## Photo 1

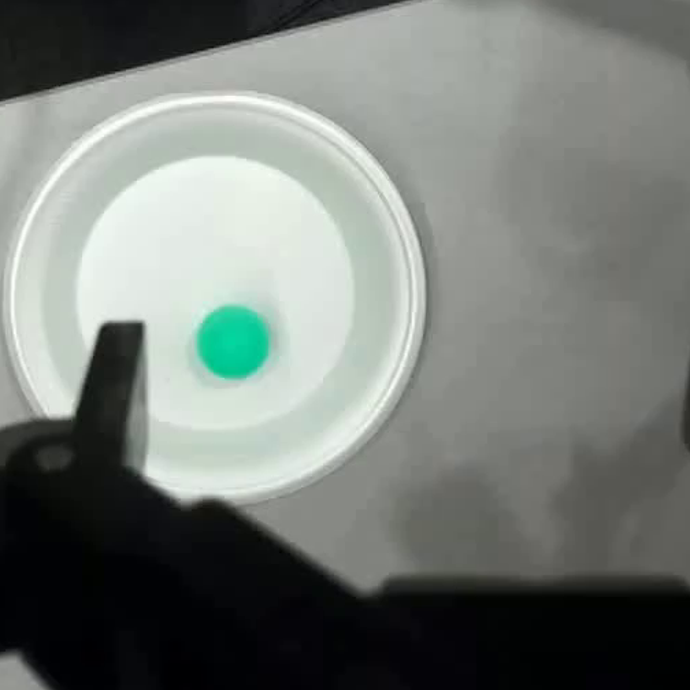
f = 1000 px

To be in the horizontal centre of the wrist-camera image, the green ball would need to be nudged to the right.
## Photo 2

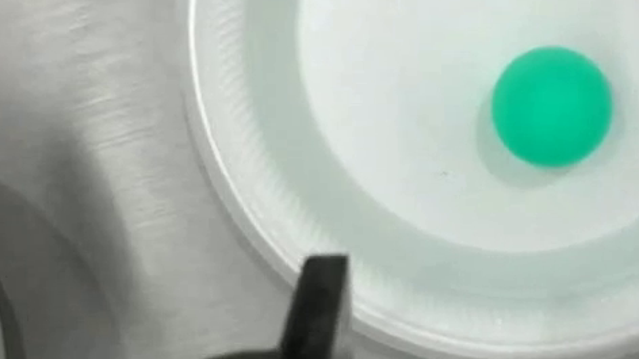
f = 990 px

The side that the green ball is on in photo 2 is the right.
